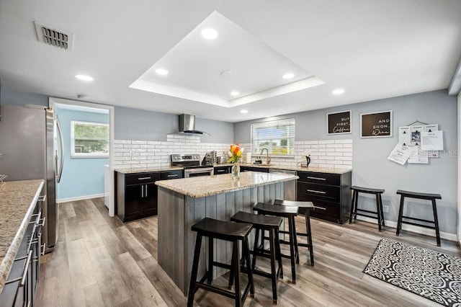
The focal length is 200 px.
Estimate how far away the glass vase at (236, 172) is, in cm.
244.1
